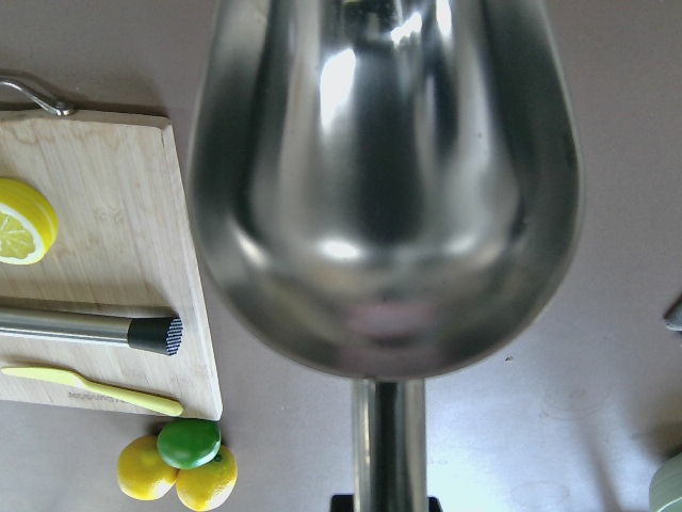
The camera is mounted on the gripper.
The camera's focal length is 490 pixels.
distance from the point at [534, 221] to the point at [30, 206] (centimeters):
33
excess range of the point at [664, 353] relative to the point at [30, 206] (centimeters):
9
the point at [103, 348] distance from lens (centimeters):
45
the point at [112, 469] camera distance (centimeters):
64
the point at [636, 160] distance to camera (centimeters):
31
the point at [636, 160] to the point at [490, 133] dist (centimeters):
25
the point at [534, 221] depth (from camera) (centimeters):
13
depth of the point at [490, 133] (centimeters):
12
